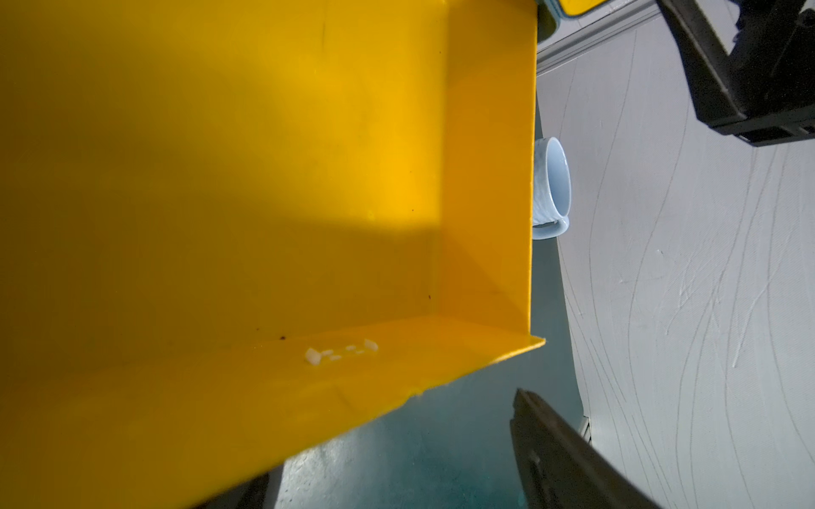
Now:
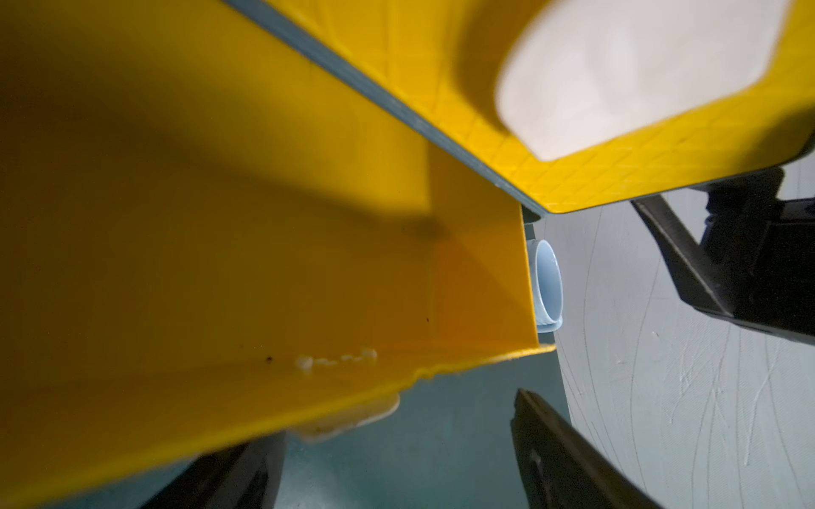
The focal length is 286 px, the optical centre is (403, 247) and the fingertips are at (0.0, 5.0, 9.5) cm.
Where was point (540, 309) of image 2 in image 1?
[547, 203]
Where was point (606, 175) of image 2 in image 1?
out of view
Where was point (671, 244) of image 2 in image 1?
[691, 40]
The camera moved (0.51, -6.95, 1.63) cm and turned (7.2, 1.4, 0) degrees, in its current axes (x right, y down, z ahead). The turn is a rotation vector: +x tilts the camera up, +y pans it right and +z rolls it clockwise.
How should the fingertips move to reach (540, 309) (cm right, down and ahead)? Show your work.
In image 1: (547, 203)
Lens distortion: small, but non-square pixels can throw off triangulation
Depth ≈ 29.8 cm
Right of the camera ≈ 14.3 cm
Down from the camera ≈ 6.1 cm
Offset = (right, down, depth) - fingertips = (14.3, 6.1, 29.8) - (0.0, 5.0, 9.5) = (14.3, 1.1, 20.3) cm
Is that point where the fingertips would close? no
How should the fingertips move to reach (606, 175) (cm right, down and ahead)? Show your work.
In image 1: out of view, so can't triangulate
Depth ≈ 9.1 cm
Right of the camera = (x - centre x) · depth / focal length = (606 - 403) · 9.1 / 286 = 6.5 cm
Down from the camera = (y - centre y) · depth / focal length = (175 - 247) · 9.1 / 286 = -2.3 cm
Offset = (right, down, depth) - fingertips = (6.5, -2.3, 9.1) - (0.0, 5.0, 9.5) = (6.5, -7.3, -0.4) cm
Is that point where the fingertips would close? no
